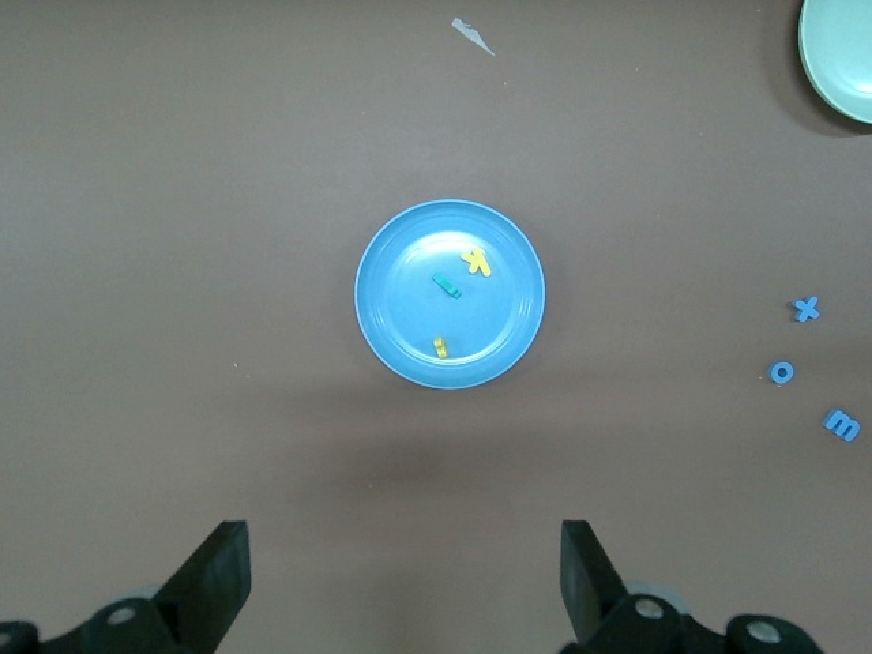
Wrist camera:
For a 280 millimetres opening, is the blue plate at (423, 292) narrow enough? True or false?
true

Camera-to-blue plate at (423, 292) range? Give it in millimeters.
565

